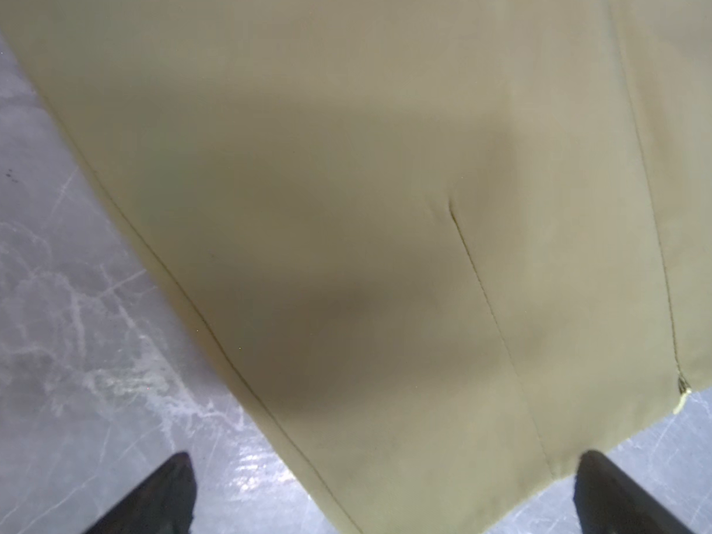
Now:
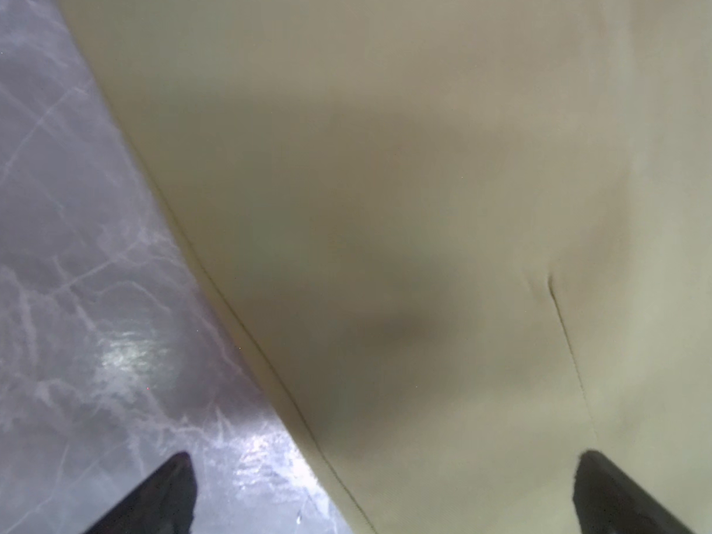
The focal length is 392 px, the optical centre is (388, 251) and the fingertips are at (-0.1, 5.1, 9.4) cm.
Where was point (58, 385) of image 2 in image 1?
[103, 375]
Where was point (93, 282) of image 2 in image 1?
[133, 286]
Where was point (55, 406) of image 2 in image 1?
[99, 394]
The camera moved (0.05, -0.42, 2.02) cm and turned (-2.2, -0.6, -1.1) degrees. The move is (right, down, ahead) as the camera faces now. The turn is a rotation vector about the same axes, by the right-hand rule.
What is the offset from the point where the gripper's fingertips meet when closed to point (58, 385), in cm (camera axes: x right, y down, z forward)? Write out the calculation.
Same point in image 1: (103, 375)
Lens distortion: small
With the camera's turn undone = (103, 375) rotated by (2.2, 0.6, 1.1) degrees = (110, 352)
Shift in x = 110 - 58 = 52 px
Pixels from centre = 110 - 388 = -278 px
Depth = (focal length · move right - pixels from centre · move ahead) / shift = (392 · 0.05 - (-278) · 2.02) / 52 = (19.6 - (-561.56)) / 52 = 581.16 / 52 = 11.2 cm
Right of the camera ≈ -9.4 cm
Down from the camera ≈ 3.6 cm
From the fingertips = (right, down, depth) - fingertips = (-9.4, 3.6, 11.2) - (-0.1, 5.1, 9.4) = (-9.3, -1.5, 1.8) cm
Between the fingers? no
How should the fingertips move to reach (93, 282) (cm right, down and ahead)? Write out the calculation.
Same point in image 1: (133, 286)
Lens distortion: small
With the camera's turn undone = (133, 286) rotated by (2.2, 0.6, 1.1) degrees = (139, 266)
Shift in x = 139 - 93 = 46 px
Pixels from centre = 139 - 388 = -249 px
Depth = (focal length · move right - pixels from centre · move ahead) / shift = (392 · 0.05 - (-249) · 2.02) / 46 = (19.6 - (-502.98)) / 46 = 522.58 / 46 = 11.4 cm
Right of the camera = (x - centre x) · depth / focal length = (93 - 388) · 11.4 / 392 = -8.6 cm
Down from the camera = (y - centre y) · depth / focal length = (282 - 251) · 11.4 / 392 = 0.9 cm
From the fingertips = (right, down, depth) - fingertips = (-8.6, 0.9, 11.4) - (-0.1, 5.1, 9.4) = (-8.5, -4.2, 2.0) cm
Between the fingers? no
